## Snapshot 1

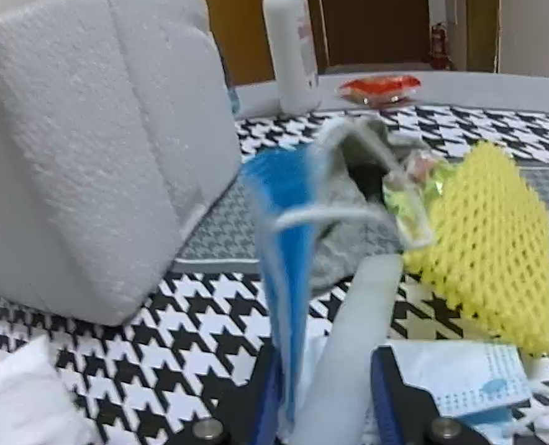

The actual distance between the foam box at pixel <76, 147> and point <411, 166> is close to 7.1 in.
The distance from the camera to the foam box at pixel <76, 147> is 5.9 in.
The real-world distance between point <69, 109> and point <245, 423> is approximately 5.6 in.
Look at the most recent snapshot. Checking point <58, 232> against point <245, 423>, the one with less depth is point <245, 423>.
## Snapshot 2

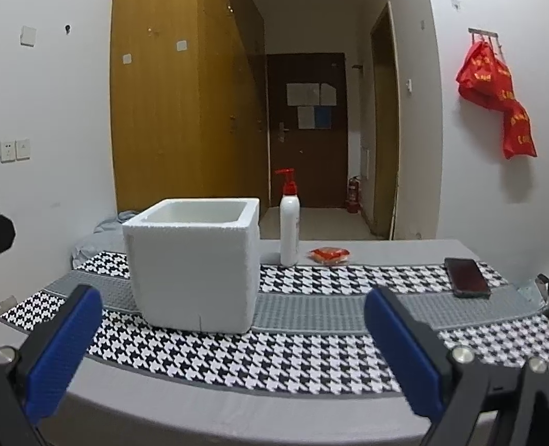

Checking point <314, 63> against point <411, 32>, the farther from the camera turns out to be point <314, 63>.
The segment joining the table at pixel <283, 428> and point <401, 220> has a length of 83.8 in.
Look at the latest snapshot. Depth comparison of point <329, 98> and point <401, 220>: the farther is point <329, 98>.
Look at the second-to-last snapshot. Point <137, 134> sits 7.4 in from the camera.
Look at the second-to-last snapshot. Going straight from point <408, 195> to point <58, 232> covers 7.0 in.
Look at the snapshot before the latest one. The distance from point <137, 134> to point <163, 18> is 2.9 in.
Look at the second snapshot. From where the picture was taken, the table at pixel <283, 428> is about 10.7 in away.
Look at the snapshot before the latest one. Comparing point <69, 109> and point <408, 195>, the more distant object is point <408, 195>.
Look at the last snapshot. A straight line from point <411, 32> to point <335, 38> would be 93.5 in long.
